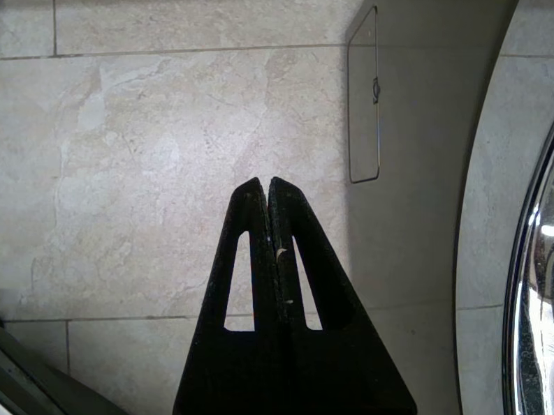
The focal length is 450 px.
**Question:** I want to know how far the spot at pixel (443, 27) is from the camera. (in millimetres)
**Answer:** The depth of the spot at pixel (443, 27) is 291 millimetres.

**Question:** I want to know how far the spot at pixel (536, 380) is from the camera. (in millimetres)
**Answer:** The depth of the spot at pixel (536, 380) is 215 millimetres.

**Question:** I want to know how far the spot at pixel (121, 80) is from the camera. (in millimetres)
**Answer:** The depth of the spot at pixel (121, 80) is 549 millimetres.

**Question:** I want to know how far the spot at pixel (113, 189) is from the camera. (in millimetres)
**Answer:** The depth of the spot at pixel (113, 189) is 550 millimetres.

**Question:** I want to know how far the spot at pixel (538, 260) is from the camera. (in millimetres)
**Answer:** The depth of the spot at pixel (538, 260) is 207 millimetres.

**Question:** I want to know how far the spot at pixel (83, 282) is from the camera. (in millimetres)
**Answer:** The depth of the spot at pixel (83, 282) is 548 millimetres.

